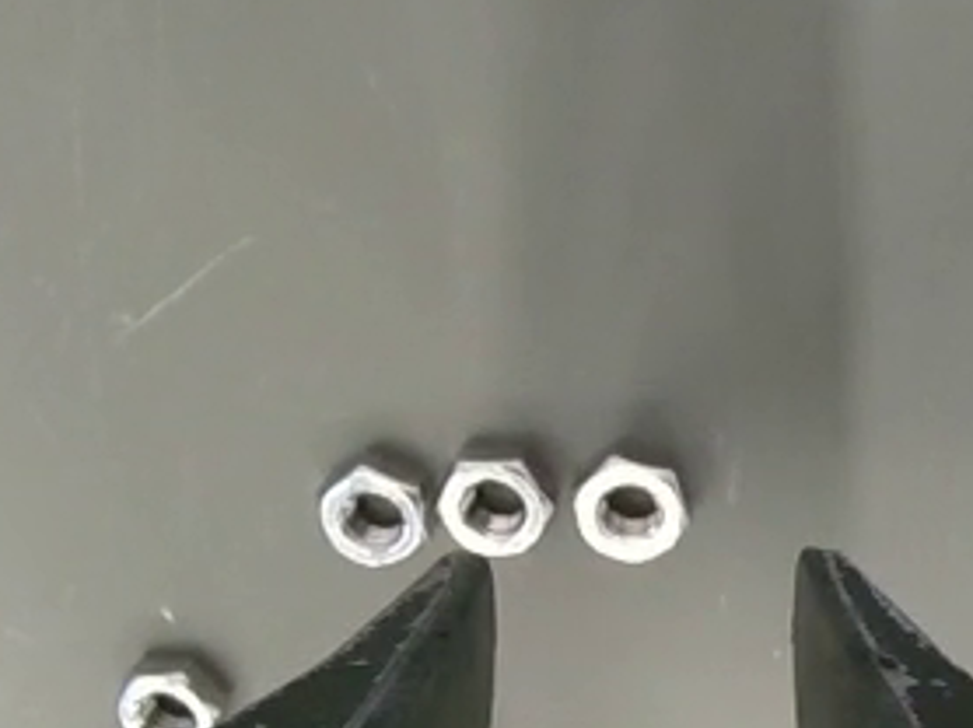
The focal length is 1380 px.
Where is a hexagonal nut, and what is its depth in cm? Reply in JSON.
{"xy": [491, 505], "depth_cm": 17.7}
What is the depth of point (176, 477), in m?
0.18
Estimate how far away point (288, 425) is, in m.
0.17
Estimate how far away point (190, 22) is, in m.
0.15
